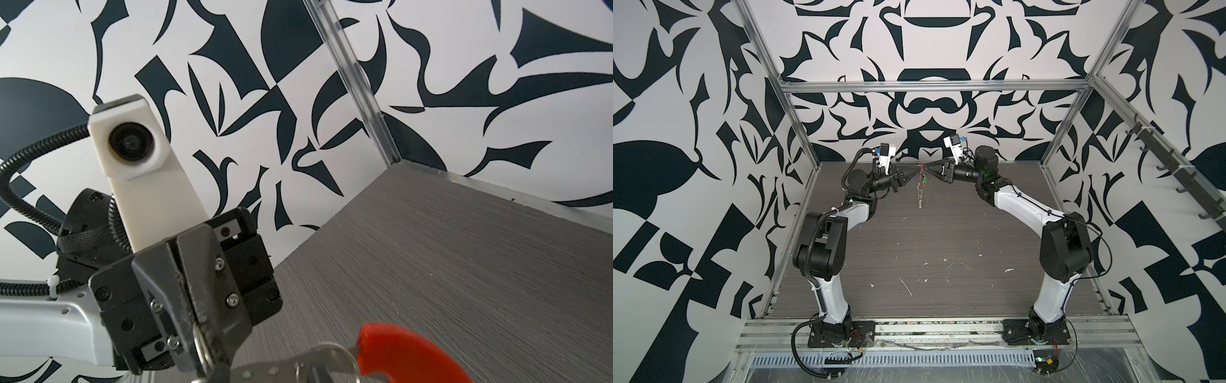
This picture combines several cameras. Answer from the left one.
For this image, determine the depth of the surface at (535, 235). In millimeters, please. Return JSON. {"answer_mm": 421}
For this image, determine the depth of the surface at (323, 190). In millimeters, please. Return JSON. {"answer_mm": 729}
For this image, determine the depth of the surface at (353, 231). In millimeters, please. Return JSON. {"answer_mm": 612}
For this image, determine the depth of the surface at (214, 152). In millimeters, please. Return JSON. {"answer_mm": 609}
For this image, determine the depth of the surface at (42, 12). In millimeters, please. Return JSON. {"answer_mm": 449}
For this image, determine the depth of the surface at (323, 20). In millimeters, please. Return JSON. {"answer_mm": 607}
